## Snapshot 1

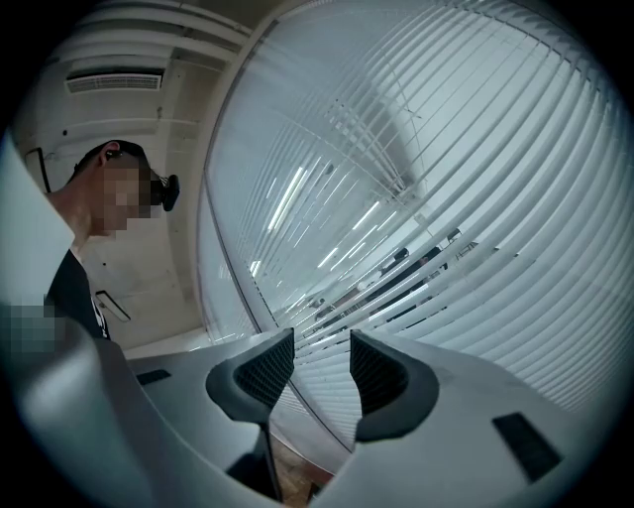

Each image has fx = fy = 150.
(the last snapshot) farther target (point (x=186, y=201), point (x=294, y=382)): point (x=186, y=201)
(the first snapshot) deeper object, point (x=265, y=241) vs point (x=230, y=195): point (x=230, y=195)
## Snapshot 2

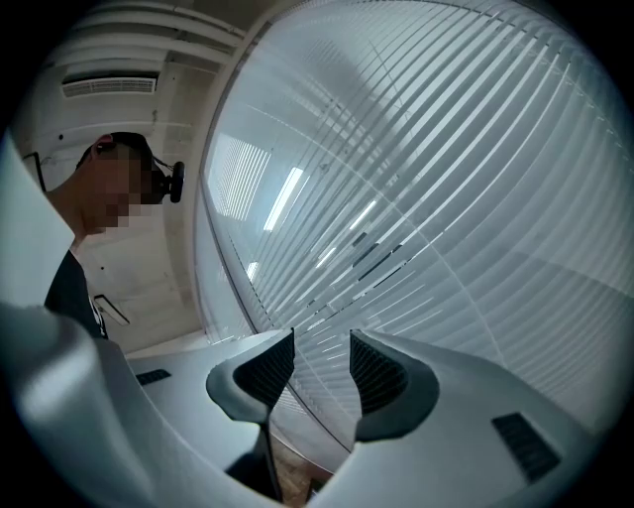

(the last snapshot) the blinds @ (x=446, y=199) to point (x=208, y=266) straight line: 109.1cm
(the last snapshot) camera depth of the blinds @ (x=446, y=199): 12.9cm
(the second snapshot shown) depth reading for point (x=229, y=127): 44.1cm
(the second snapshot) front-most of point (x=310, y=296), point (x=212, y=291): point (x=310, y=296)
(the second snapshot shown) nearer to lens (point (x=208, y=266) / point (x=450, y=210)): point (x=450, y=210)
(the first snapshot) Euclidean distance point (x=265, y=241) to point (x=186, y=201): 143.6cm
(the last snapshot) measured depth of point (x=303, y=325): 30.5cm
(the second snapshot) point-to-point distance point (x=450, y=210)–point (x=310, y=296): 25.4cm
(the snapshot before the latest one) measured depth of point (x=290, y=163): 27.4cm
